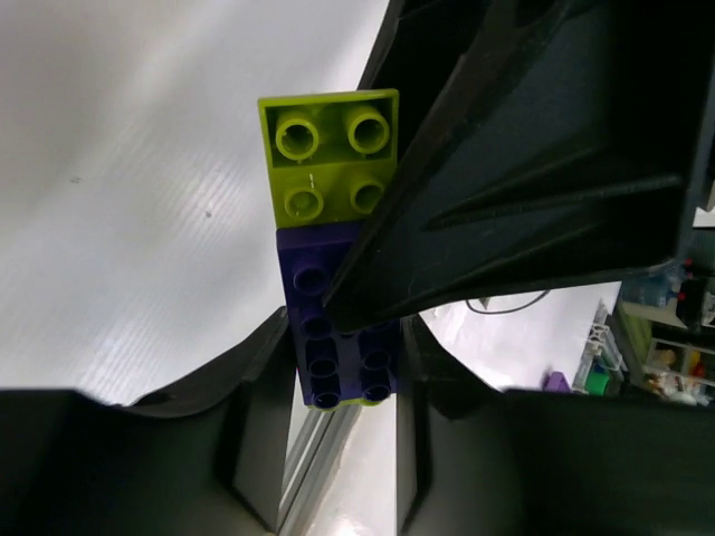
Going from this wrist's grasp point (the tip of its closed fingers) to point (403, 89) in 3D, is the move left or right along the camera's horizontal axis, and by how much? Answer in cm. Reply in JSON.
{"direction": "right", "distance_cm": 1.8}

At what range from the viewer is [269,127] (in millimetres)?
101

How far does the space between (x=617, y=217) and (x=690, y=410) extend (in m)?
0.076

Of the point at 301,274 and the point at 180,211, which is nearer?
the point at 301,274

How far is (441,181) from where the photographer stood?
0.086m

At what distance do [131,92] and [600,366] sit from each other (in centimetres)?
88.5

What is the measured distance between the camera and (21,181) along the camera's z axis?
17.3 cm

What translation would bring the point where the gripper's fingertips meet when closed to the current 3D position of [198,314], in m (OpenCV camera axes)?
(-0.080, 0.006, 0.087)

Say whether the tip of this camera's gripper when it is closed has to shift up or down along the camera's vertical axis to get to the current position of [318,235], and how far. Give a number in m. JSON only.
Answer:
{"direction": "up", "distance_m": 0.026}

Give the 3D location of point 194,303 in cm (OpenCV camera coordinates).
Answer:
(-8.7, 1.7, 23.4)

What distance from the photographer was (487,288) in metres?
0.104

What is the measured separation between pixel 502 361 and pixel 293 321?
441 mm

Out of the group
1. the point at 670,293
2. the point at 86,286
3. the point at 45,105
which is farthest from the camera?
the point at 670,293

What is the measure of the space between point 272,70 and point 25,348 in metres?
0.183

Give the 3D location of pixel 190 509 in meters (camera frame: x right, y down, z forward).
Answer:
(-0.025, 0.036, 0.066)

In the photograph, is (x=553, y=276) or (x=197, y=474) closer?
(x=197, y=474)

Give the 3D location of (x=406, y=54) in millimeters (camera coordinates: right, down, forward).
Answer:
(12, -55, 111)

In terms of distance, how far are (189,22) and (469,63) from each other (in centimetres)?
18.7

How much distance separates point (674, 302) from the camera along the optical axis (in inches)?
152.10

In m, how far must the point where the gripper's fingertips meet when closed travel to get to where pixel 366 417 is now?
0.217

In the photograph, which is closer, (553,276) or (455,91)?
(455,91)

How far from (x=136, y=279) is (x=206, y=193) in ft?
0.182

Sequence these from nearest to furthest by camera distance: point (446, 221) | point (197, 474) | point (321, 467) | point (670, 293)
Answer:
1. point (197, 474)
2. point (446, 221)
3. point (321, 467)
4. point (670, 293)

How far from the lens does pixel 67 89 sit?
17.9 centimetres

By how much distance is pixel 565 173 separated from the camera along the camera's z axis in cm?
8.8

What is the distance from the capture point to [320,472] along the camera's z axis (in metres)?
0.321

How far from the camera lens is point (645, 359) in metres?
4.596
